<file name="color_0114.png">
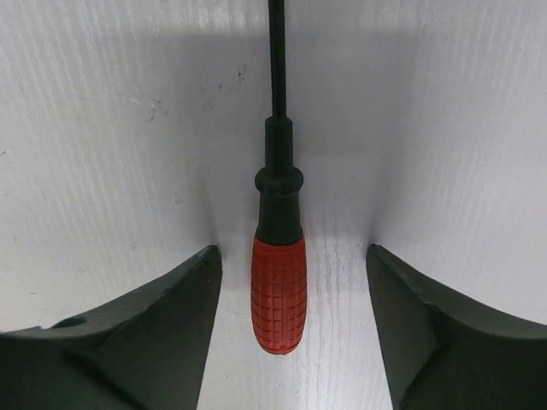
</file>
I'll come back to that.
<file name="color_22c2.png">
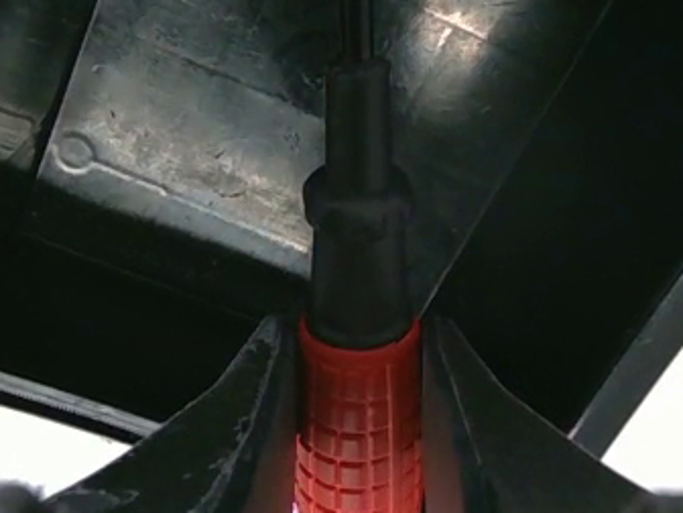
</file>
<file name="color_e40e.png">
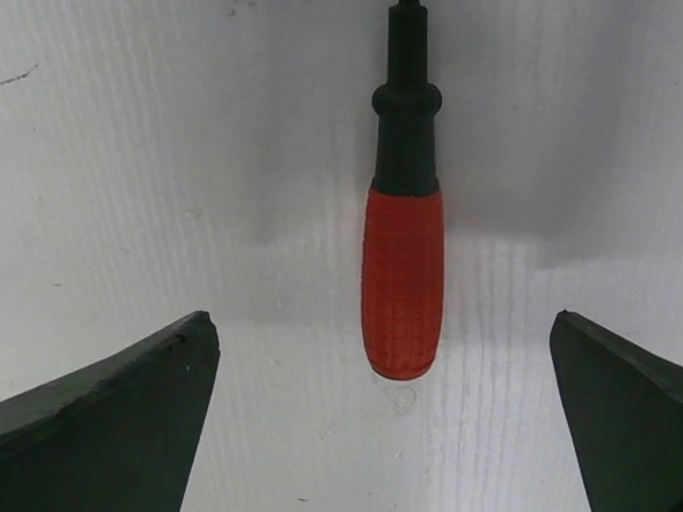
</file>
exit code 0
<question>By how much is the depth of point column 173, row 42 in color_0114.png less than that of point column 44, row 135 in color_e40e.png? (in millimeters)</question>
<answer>55 mm.</answer>
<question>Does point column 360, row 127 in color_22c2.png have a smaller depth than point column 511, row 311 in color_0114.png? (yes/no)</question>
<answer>Yes.</answer>
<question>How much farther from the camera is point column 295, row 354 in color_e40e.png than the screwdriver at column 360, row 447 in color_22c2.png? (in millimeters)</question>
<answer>60 mm.</answer>
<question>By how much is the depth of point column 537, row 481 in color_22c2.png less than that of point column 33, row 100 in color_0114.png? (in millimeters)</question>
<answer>44 mm.</answer>
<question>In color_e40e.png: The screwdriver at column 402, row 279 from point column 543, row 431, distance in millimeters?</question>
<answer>89 mm.</answer>
